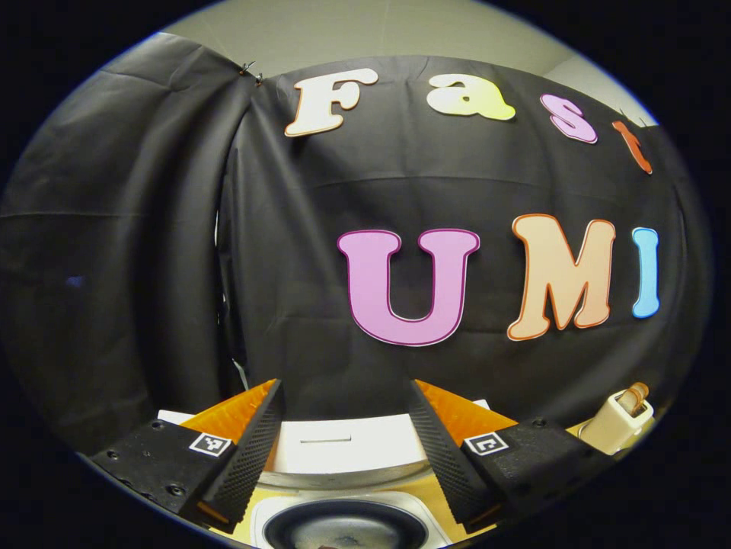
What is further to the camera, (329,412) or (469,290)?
(329,412)

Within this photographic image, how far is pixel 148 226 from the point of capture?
32.1 centimetres

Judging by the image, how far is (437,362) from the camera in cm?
49.1

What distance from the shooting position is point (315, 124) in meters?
0.539

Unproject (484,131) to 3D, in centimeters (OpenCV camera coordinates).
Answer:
(28.2, -37.1, 42.0)

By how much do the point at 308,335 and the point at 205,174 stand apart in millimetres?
520

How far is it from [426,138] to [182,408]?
898mm

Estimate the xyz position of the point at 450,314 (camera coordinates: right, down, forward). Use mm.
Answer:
(176, 92, 474)

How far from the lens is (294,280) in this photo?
1.832 feet

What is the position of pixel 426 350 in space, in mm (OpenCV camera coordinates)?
(136, 186, 496)

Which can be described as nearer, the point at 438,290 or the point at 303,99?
the point at 438,290

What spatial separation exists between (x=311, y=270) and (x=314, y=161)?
12.36 inches

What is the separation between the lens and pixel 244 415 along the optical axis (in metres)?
0.090

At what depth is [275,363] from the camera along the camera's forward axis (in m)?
0.547

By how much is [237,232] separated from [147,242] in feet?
0.763

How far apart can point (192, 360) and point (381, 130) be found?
0.754 m

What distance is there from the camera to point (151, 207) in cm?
32.2

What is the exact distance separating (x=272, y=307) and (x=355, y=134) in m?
0.527

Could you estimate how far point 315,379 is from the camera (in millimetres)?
540

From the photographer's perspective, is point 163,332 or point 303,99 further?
point 303,99

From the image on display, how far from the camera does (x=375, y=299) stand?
1.723 ft
